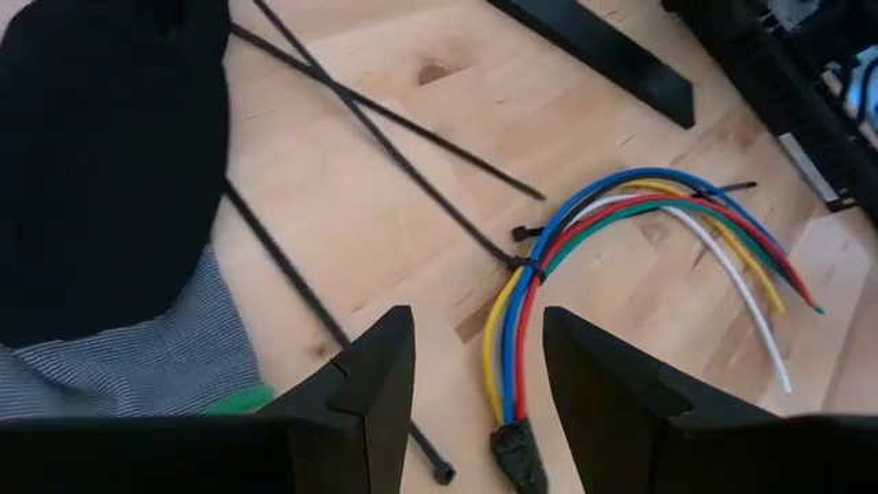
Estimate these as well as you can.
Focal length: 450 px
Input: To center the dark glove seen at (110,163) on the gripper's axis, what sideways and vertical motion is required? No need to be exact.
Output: 13 cm left, 3 cm up
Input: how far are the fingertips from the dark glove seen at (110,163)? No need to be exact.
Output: 15 cm
